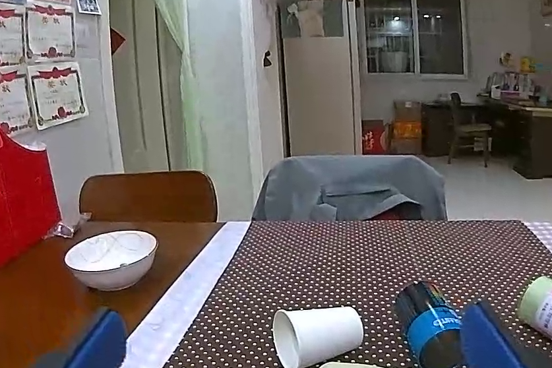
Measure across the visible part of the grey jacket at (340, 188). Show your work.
Real size: about 50.6 cm
Edges: (260, 188), (444, 188)
Apparent size = 444 - 260 = 184 px
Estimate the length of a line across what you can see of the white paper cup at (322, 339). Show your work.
Real size: about 10.6 cm
Edges: (273, 342), (363, 337)
Apparent size = sqrt((363 - 273)^2 + (342 - 337)^2) = 90 px
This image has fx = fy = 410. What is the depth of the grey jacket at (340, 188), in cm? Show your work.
Distance = focal length * real size / apparent size = 410 * 50.6 / 184 = 112.8 cm
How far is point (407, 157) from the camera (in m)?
1.085
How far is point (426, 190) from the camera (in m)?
1.057
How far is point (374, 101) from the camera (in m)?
5.165
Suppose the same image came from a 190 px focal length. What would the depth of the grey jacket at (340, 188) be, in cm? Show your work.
Distance = focal length * real size / apparent size = 190 * 50.6 / 184 = 52.2 cm
